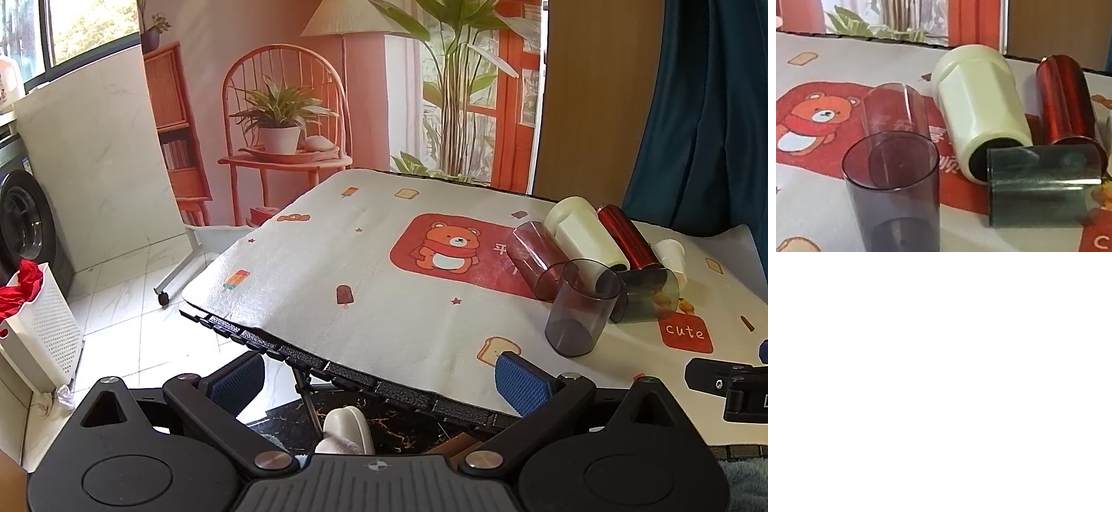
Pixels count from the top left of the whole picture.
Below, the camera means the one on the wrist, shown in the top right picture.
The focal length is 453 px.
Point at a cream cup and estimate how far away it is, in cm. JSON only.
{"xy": [981, 116], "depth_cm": 41.9}
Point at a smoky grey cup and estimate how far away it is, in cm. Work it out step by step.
Position in the image: (892, 205)
Edge pixels: (853, 207), (939, 195)
Size in the image = √((939 - 853)² + (207 - 195)²) = 87 px
Physical size ≈ 6.5 cm
Distance from the camera = focal length × physical size / size in the image = 453 × 6.5 / 87 = 33.8 cm
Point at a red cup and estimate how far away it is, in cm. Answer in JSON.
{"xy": [1066, 108], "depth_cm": 44.8}
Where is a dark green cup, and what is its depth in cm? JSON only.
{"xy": [1040, 187], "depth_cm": 37.8}
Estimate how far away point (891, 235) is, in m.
0.35
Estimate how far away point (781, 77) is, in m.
0.65
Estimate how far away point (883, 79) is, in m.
0.62
